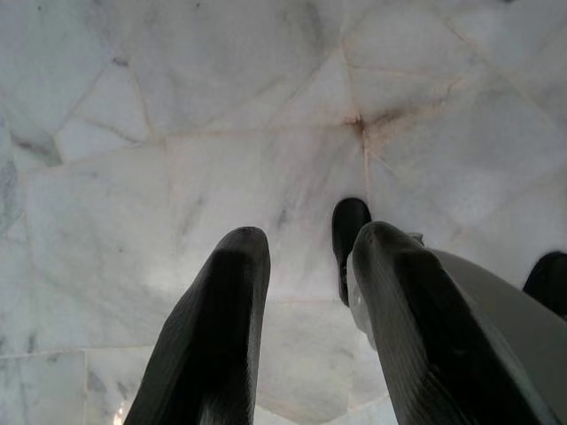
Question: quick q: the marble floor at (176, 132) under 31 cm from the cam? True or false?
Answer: False.

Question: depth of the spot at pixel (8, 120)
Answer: About 72.5 cm.

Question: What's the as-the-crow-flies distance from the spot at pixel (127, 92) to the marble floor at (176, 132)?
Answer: About 12.6 cm.

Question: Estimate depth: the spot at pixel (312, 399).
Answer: About 69.1 cm.

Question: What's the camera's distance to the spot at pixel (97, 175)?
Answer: About 71.0 cm.

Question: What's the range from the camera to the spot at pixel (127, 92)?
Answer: About 68.6 cm.

